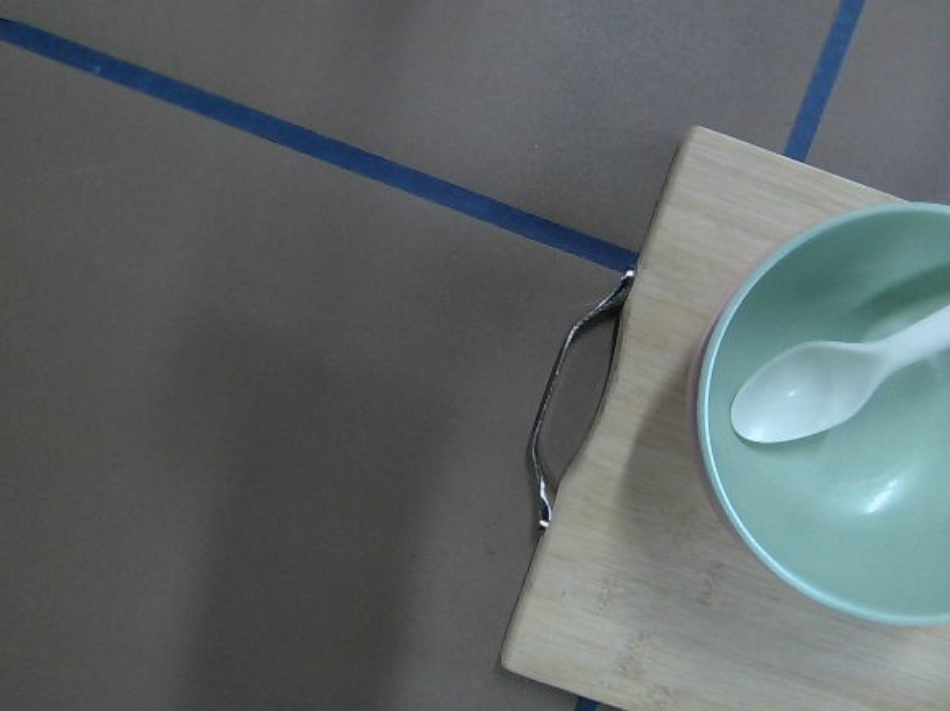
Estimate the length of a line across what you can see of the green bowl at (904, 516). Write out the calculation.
Physical size ~ 13.2 cm
Opposite edges: (872, 209), (872, 619)
Apparent size = 619 - 209 = 410 px
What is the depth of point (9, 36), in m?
0.312
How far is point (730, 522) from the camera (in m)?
0.244
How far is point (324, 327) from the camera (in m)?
0.319
